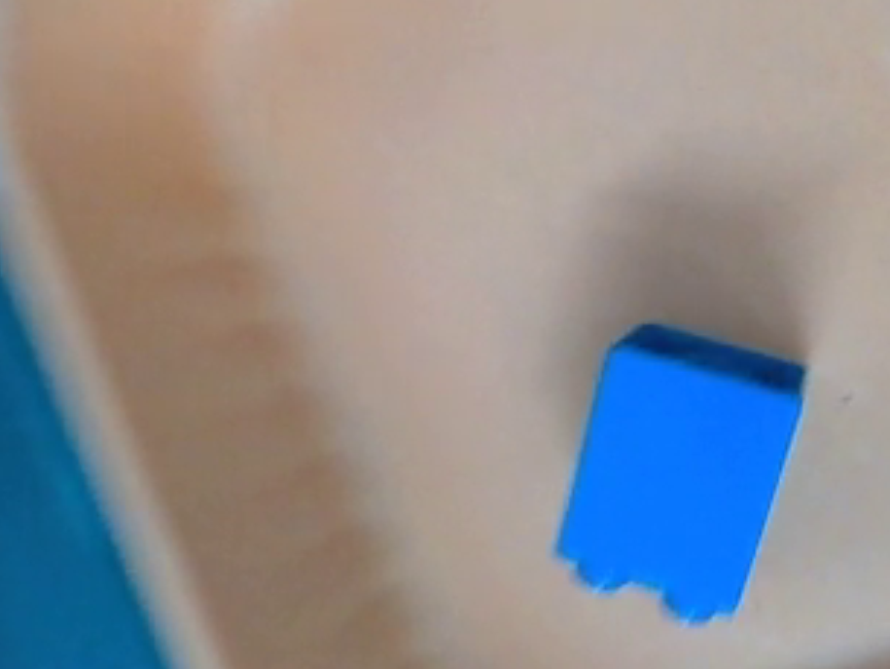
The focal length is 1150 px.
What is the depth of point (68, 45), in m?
0.202
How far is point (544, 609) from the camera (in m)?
0.233
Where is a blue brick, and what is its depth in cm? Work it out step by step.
Location: (693, 416)
Opposite edges: (580, 447), (772, 500)
Size in pixels = sqrt((772 - 580)^2 + (500 - 447)^2) = 199 px
Physical size: about 3.2 cm
Distance from the camera = focal length * physical size / size in pixels = 1150 * 3.2 / 199 = 18.5 cm
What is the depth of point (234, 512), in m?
0.210
